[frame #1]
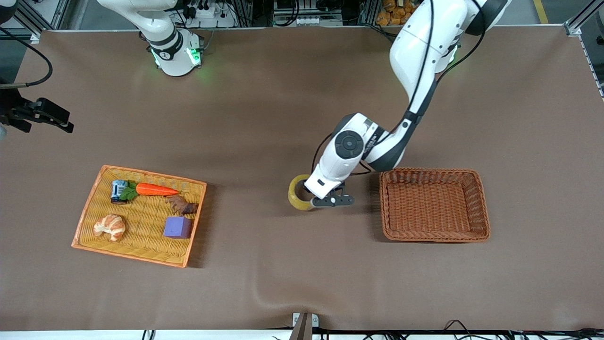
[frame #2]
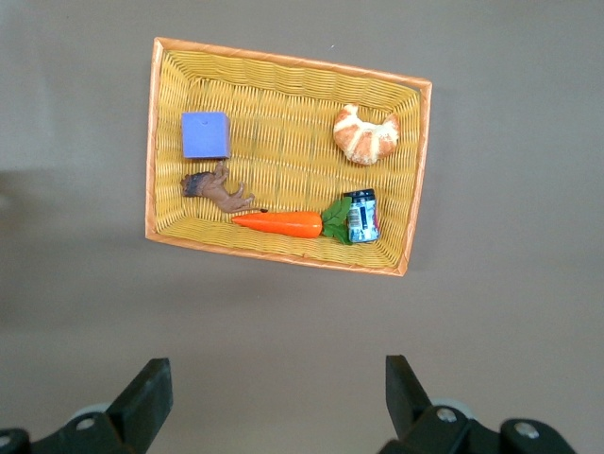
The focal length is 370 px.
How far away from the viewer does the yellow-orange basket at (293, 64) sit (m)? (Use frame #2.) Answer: 0.505
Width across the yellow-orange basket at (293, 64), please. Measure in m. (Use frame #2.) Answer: 0.397
